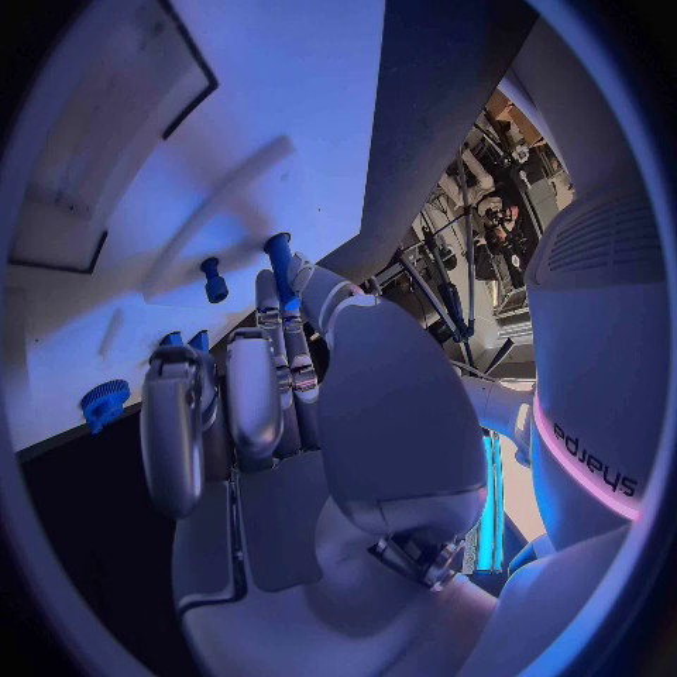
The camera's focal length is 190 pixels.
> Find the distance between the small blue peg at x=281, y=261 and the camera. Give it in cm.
12.3 centimetres
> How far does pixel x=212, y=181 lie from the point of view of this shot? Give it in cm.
6.3 centimetres
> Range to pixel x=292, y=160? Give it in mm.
82 millimetres
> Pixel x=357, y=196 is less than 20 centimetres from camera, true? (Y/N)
Y
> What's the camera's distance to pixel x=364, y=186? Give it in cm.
14.6 centimetres
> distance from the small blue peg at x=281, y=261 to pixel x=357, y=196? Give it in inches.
3.5 inches
